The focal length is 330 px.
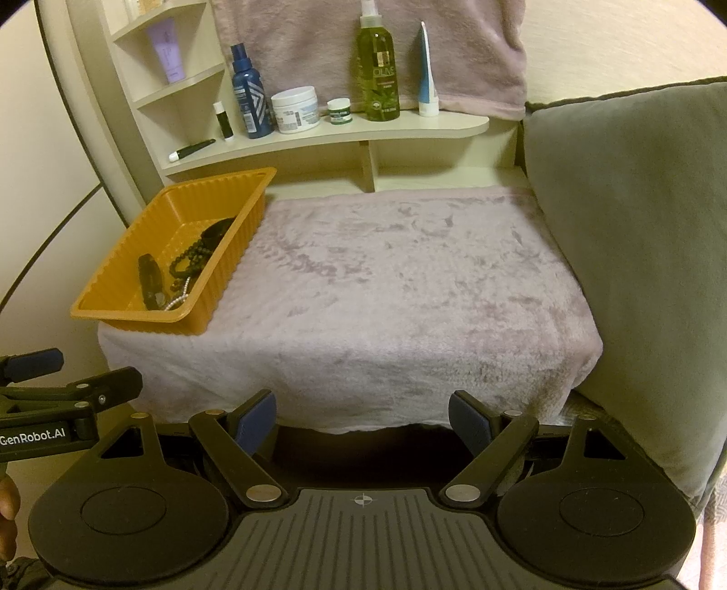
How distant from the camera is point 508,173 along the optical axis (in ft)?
1.516

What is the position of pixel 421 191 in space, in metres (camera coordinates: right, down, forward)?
(0.082, -0.164, 0.436)

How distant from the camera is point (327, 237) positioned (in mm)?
395

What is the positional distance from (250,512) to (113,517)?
1.04 inches

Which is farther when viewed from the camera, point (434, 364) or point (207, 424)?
point (434, 364)

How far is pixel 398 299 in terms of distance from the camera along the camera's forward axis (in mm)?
319

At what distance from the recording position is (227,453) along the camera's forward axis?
68 millimetres

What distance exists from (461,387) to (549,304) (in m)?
0.117

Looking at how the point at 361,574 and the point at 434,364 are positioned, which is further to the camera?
the point at 434,364

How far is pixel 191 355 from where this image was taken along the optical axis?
1.100 feet

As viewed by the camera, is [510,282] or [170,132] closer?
[510,282]

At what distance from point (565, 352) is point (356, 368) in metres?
0.193

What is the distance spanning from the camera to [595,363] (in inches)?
10.60

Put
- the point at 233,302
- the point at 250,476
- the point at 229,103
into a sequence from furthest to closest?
the point at 229,103 > the point at 233,302 > the point at 250,476

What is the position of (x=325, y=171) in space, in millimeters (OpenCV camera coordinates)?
(-59, -230, 520)

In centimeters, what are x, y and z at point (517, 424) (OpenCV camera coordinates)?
(4.2, 3.0, 8.0)

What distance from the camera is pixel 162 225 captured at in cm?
43.8

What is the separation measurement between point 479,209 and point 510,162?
0.154m

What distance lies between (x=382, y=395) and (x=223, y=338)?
0.170 meters

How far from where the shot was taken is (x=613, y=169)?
22.6 centimetres

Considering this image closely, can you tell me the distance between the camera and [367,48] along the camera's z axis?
0.322 metres

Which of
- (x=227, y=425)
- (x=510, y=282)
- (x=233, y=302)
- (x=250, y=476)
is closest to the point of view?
(x=250, y=476)

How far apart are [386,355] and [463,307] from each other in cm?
8.4
